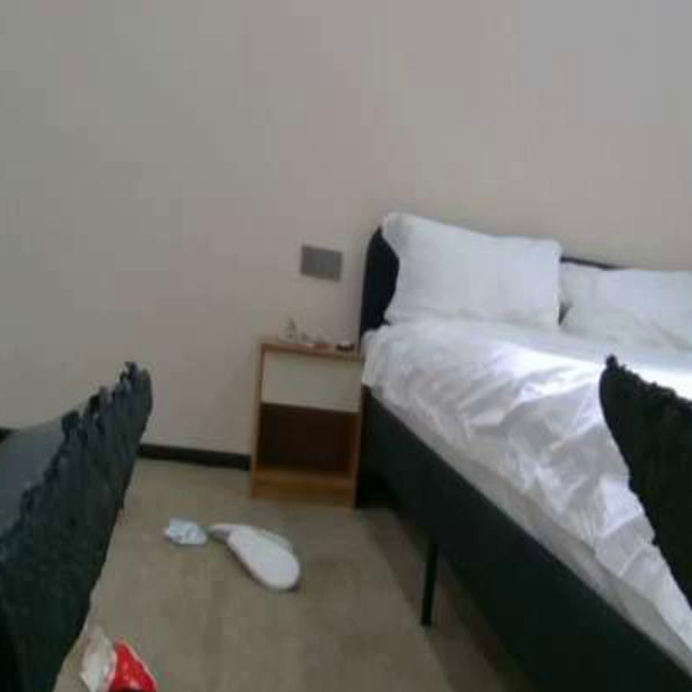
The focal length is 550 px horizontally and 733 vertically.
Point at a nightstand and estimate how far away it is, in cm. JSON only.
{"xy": [305, 459], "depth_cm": 211.8}
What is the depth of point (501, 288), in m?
2.127
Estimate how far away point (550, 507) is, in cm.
81.3
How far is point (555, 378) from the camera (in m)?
0.918
